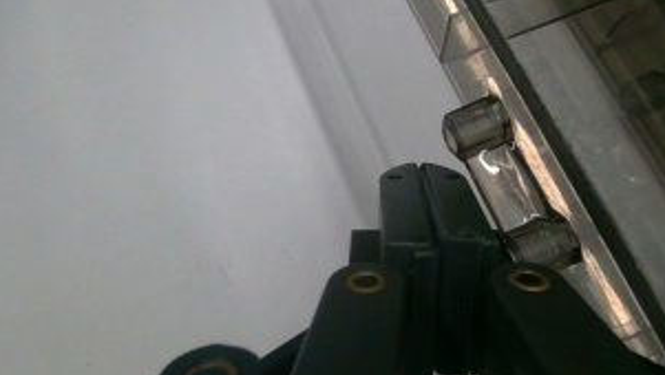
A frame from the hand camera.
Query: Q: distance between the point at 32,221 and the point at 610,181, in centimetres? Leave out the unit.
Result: 17.2
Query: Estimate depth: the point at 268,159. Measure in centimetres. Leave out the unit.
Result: 14.8
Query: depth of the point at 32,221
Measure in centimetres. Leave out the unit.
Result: 14.9
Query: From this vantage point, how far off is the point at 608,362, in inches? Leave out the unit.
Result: 1.9
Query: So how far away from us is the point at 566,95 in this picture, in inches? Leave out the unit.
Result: 5.7
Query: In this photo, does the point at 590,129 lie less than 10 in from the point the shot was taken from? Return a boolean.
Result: True
